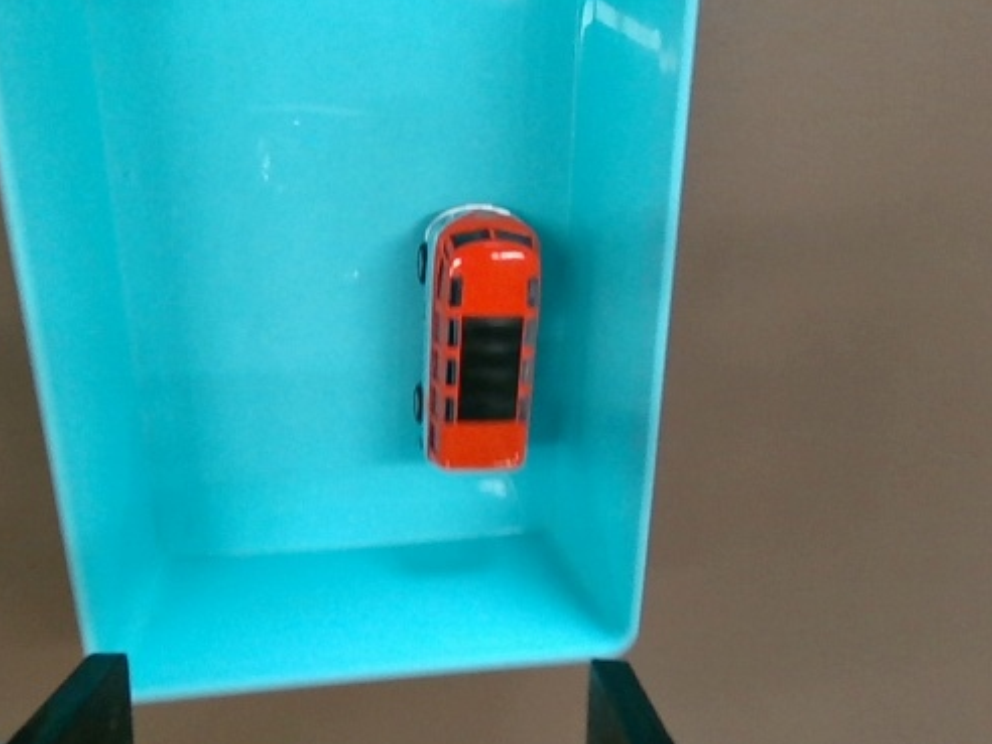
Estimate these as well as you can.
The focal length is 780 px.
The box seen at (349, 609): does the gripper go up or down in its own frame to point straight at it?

Down

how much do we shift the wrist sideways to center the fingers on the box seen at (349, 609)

Left 2.1 cm

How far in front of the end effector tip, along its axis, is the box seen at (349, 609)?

Roughly 21.7 cm

